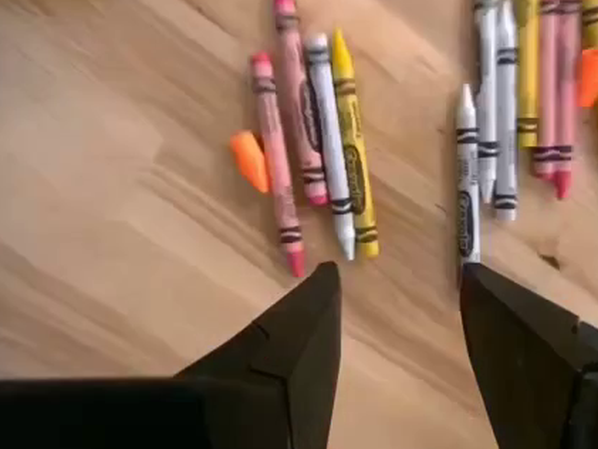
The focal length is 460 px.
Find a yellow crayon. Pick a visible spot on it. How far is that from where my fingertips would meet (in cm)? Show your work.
Where the fingertips would meet: at (408, 280), depth ≈ 10.9 cm
Yellow crayon: at (344, 74), depth ≈ 18.5 cm
Forward = object depth - fingertip depth = 18.5 - 10.9 = 7.6 cm
Right of the fingertips ≈ -1.8 cm
Down from the fingertips ≈ -7.0 cm
Distance = √(forward² + right² + down²) = √(7.6² + (-1.8)² + (-7.0)²) = 10.5 cm
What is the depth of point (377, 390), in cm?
20.9
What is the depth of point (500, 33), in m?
0.190
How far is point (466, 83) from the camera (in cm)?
19.6
